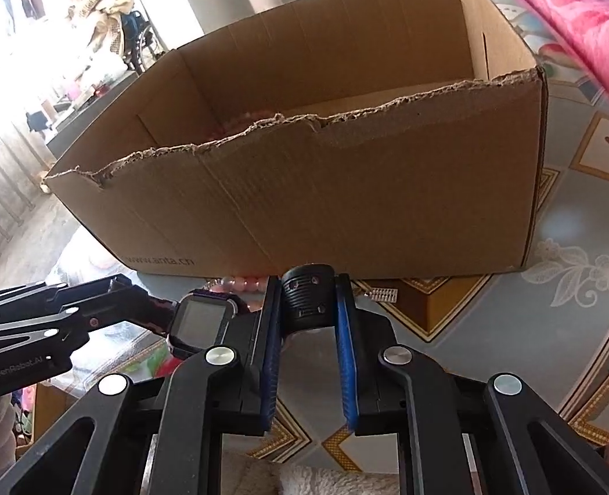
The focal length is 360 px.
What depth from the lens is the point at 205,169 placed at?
0.458 ft

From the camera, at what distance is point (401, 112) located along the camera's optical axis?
98mm

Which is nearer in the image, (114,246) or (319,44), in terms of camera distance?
(114,246)

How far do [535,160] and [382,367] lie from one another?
0.084 metres

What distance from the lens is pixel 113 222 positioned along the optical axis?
206 millimetres

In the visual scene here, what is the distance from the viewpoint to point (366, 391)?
0.073 metres

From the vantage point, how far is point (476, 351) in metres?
0.135

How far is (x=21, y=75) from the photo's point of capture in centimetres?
170.0

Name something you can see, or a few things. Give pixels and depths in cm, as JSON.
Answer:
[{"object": "box", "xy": [333, 180], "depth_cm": 12.8}]

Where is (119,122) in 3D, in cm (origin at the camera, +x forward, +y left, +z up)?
(27.4, 16.7, 10.6)

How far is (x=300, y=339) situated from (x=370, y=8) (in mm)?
270

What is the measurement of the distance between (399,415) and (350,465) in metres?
0.082

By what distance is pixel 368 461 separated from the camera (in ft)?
0.415

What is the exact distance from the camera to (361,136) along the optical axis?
109 millimetres

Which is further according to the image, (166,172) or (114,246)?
(114,246)

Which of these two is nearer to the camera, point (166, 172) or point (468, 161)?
point (468, 161)

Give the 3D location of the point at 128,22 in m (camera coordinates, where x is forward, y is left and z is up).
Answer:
(1.711, 1.136, 1.369)

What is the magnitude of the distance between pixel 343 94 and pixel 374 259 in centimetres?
22.4
